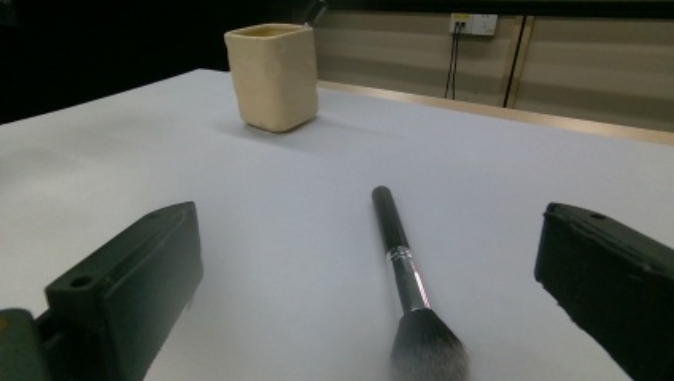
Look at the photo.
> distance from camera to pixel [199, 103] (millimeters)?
522 mm
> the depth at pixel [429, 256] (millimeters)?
232 mm
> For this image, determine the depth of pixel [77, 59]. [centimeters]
85.7 cm
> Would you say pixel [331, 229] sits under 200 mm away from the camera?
nope
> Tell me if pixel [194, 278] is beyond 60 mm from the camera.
yep
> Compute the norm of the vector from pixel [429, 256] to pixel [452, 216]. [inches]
2.0 in
